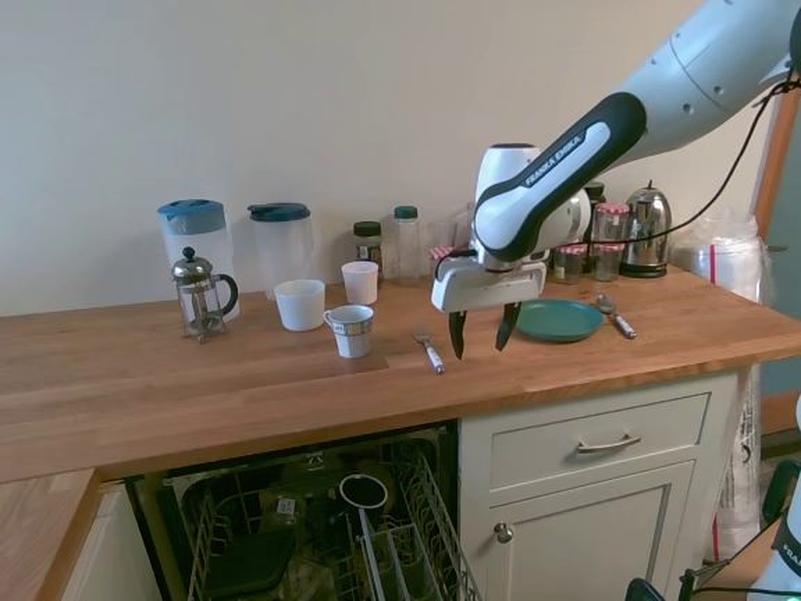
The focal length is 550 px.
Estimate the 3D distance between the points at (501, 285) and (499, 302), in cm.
3.0
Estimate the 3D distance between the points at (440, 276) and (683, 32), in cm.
43.6
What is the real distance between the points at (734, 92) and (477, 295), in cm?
44.2
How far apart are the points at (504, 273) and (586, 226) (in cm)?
15.1
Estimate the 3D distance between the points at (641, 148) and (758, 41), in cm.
13.5
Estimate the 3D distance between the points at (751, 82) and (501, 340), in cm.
53.8
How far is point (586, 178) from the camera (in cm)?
61.8
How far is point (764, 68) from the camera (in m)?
0.53
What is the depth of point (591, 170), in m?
0.61
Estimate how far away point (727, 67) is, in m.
0.53
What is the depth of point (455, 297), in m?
0.86
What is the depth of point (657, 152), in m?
0.61
